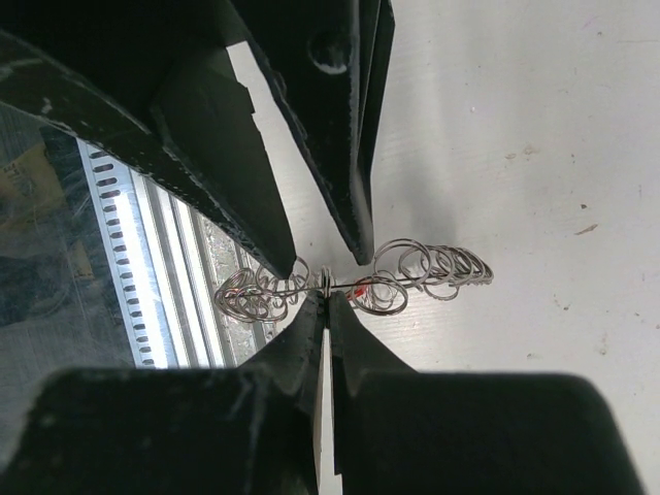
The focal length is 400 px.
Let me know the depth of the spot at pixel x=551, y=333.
roughly 28.9 cm
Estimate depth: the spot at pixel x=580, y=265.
roughly 27.9 cm
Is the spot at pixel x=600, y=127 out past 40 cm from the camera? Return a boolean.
false
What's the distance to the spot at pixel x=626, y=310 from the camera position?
roughly 28.0 cm
